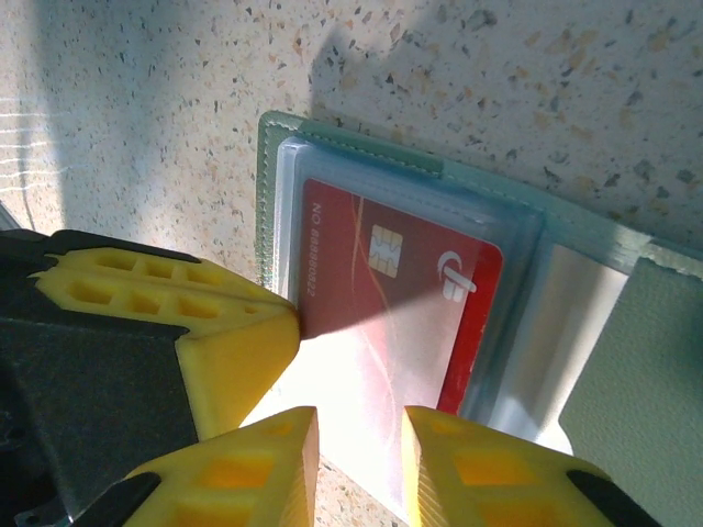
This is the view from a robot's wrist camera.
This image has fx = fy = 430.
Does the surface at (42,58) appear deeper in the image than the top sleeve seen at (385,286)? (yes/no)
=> Yes.
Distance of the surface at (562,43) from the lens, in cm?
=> Around 7.6 cm.
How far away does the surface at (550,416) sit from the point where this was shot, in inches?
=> Somewhere near 3.6 in.
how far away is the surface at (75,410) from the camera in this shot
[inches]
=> Close to 3.6 in.
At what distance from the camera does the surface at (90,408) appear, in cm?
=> About 9.1 cm.
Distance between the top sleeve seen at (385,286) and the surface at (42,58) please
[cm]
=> Roughly 27.5 cm.
